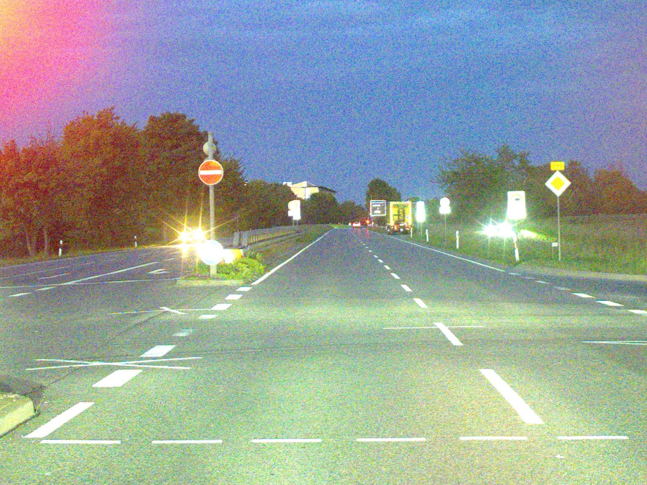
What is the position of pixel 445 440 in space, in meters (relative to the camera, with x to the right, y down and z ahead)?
(0.85, 1.37, 10.11)

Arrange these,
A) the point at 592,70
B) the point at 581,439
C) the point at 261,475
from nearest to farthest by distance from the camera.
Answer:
the point at 261,475 → the point at 581,439 → the point at 592,70

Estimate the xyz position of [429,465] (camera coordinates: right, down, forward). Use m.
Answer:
(0.67, 1.39, 9.11)

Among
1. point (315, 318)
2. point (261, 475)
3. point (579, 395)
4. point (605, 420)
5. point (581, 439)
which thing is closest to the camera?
point (261, 475)

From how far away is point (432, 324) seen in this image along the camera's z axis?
21.4m

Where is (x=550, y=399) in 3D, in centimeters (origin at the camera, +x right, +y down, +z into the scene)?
(197, 135, 1255)

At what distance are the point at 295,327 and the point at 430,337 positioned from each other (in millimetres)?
2552

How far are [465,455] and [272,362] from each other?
21.2ft

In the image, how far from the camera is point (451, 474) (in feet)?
28.6

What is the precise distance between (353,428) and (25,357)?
692cm

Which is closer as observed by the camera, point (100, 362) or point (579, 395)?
point (579, 395)

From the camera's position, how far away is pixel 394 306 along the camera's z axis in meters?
26.1

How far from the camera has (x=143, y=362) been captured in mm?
15783

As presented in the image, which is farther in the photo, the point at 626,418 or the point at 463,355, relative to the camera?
the point at 463,355

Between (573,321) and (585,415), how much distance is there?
431 inches

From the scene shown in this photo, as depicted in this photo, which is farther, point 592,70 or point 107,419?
point 592,70

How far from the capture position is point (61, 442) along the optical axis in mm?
10016

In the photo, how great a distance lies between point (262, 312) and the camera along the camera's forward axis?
80.1ft

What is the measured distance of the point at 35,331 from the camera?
67.6 ft

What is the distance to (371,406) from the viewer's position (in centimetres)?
1197

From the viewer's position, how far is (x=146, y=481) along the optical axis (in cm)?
861

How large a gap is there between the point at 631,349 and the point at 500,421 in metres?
6.78

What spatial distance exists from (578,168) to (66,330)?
27212 mm
